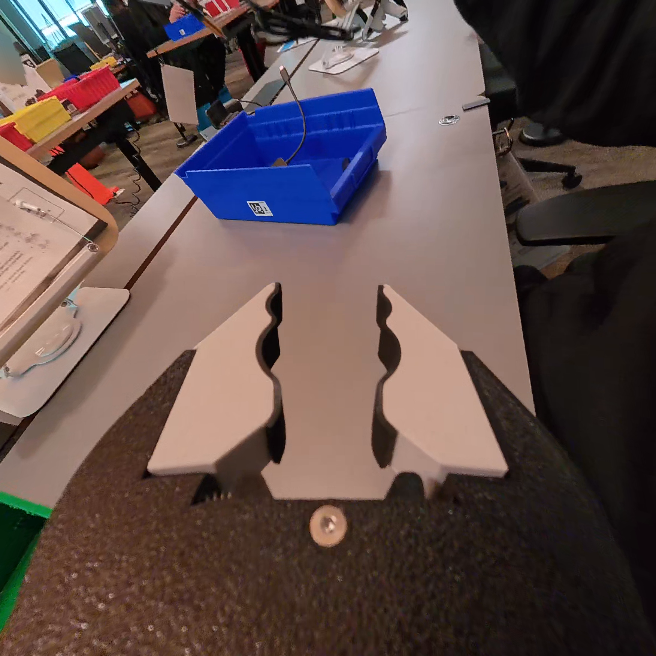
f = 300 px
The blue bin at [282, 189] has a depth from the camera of 43 centimeters.
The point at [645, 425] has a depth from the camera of 18 centimeters.
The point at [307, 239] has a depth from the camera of 46 centimeters.
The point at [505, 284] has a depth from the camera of 31 centimeters.
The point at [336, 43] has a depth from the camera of 100 centimeters.
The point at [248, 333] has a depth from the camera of 10 centimeters.
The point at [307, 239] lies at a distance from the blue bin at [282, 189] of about 8 centimeters.
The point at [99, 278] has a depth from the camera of 58 centimeters.
